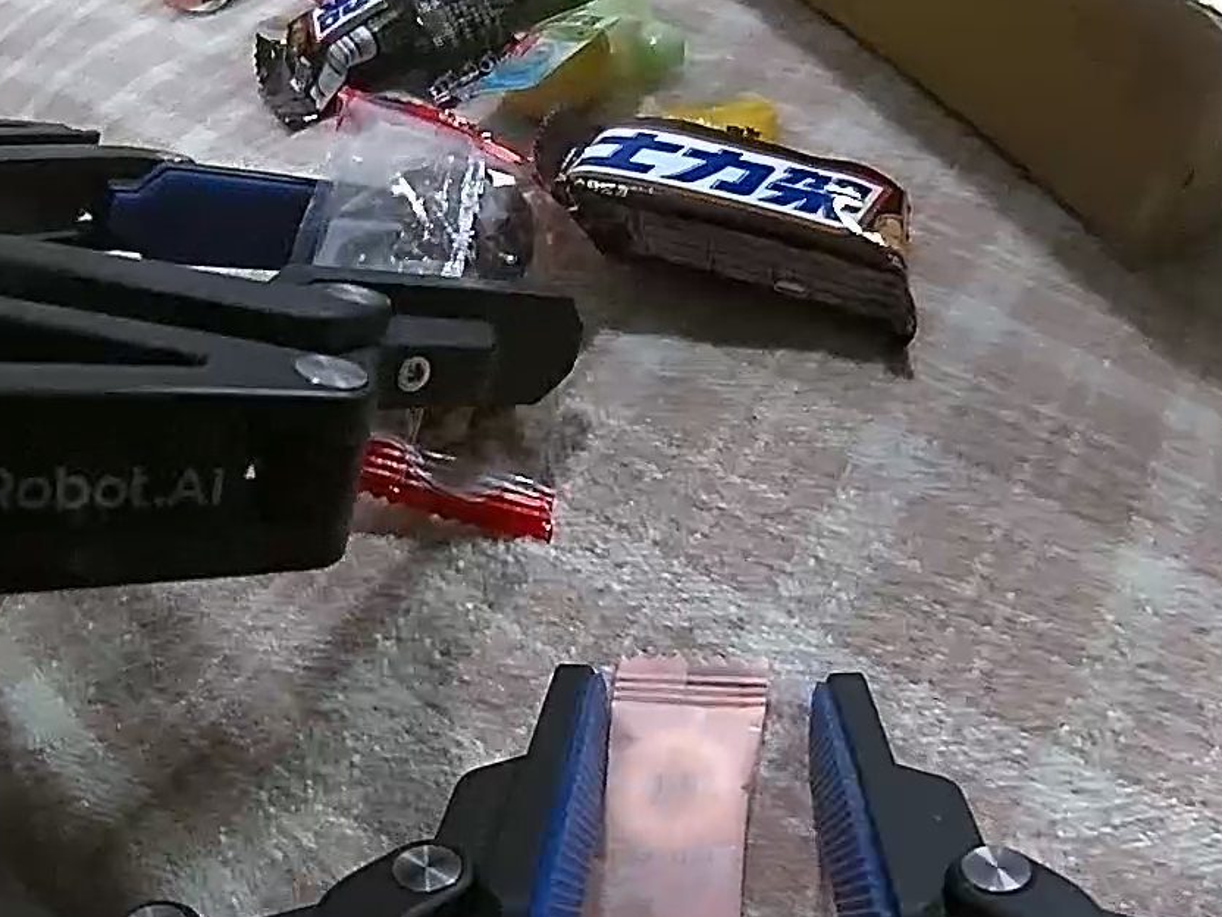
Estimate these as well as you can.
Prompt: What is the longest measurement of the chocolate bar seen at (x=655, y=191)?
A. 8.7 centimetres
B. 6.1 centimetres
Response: B

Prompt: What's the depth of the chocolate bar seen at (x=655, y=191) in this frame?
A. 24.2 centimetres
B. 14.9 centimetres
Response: B

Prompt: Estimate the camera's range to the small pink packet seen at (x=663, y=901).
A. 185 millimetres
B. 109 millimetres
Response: B

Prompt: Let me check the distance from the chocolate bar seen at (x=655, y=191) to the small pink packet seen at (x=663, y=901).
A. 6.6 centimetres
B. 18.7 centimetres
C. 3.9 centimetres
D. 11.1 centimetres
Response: D

